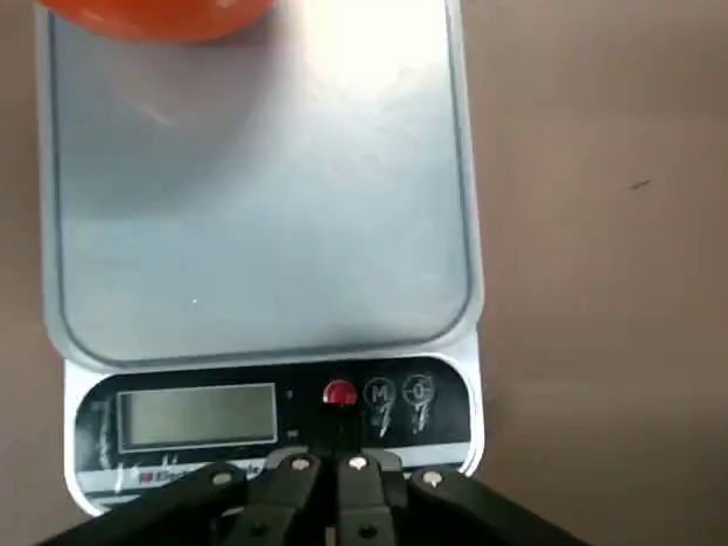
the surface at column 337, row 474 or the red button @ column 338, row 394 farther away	The red button @ column 338, row 394
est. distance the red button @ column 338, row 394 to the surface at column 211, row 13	12cm
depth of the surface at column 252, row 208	15cm
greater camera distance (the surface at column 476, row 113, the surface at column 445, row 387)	The surface at column 476, row 113
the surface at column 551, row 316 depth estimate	19cm
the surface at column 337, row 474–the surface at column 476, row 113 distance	16cm
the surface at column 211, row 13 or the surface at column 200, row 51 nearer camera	The surface at column 211, row 13
